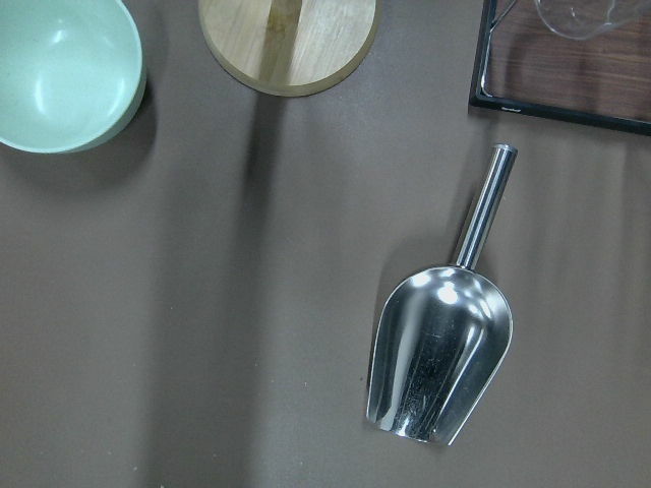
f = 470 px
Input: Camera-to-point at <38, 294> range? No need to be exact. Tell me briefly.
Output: Looks like 38 cm.
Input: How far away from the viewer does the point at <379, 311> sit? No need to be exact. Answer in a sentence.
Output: It's roughly 39 cm from the lens.
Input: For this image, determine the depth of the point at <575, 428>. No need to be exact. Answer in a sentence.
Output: It's about 39 cm away.
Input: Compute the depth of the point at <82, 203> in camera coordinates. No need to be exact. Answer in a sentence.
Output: It's about 39 cm away.
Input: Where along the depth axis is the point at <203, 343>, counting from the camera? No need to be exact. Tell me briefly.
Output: 38 cm, roughly.
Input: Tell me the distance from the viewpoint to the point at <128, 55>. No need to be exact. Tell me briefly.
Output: 36 cm or so.
